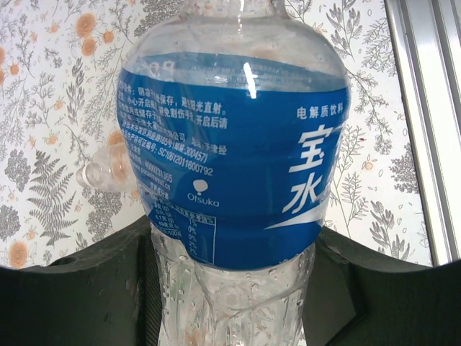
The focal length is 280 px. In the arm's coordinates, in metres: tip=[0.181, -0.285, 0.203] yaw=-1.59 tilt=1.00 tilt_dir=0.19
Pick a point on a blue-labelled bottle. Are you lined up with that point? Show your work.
Blue-labelled bottle: pixel (233, 95)
Going straight down, the gripper lands at: (230, 209)
Gap right in the picture ~ 0.033 m
Gap up in the picture ~ 0.025 m
Picture right, in the arm's axes = (cos(yaw), sin(yaw)) = (cos(-1.59), sin(-1.59)) = (-0.019, -1.000)
Picture up, in the arm's axes = (-sin(yaw), cos(yaw)) = (1.000, -0.019)
Move = gap right * picture right + gap up * picture up = 0.033 * (-0.019, -1.000) + 0.025 * (1.000, -0.019) = (0.024, -0.033) m
Target = tip + move = (0.181, -0.285) + (0.024, -0.033) = (0.205, -0.318) m
Length of the move = sqrt(0.024**2 + (-0.033)**2) = 0.041 m
Lined up (within 0.02 m)? 0.041 >= 0.02, so no
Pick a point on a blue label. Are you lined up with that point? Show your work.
Blue label: pixel (233, 163)
Going straight down, the gripper lands at: (230, 209)
Gap right in the picture ~ 0.031 m
Gap up in the picture ~ 0.012 m
Picture right, in the arm's axes = (cos(yaw), sin(yaw)) = (cos(-1.59), sin(-1.59)) = (-0.019, -1.000)
Picture up, in the arm's axes = (-sin(yaw), cos(yaw)) = (1.000, -0.019)
Move = gap right * picture right + gap up * picture up = 0.031 * (-0.019, -1.000) + 0.012 * (1.000, -0.019) = (0.011, -0.031) m
Target = tip + move = (0.181, -0.285) + (0.011, -0.031) = (0.192, -0.316) m
Length of the move = sqrt(0.011**2 + (-0.031)**2) = 0.033 m
Lined up (within 0.02 m)? 0.033 >= 0.02, so no
